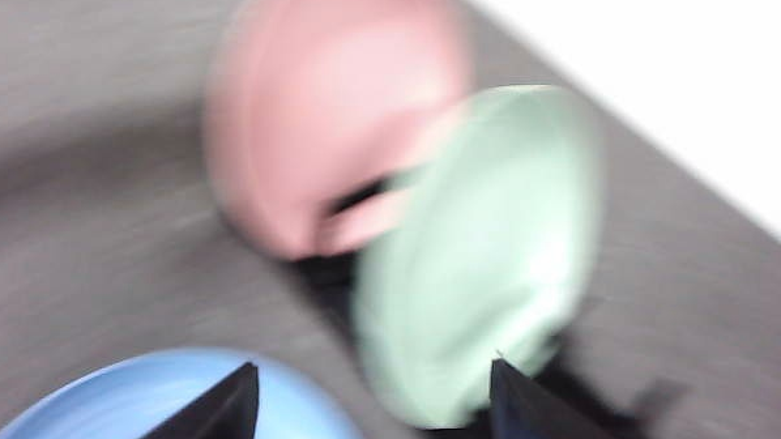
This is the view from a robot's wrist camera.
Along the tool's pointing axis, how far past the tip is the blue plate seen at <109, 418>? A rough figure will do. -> About 16 cm.
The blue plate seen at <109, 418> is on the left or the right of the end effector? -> Left.
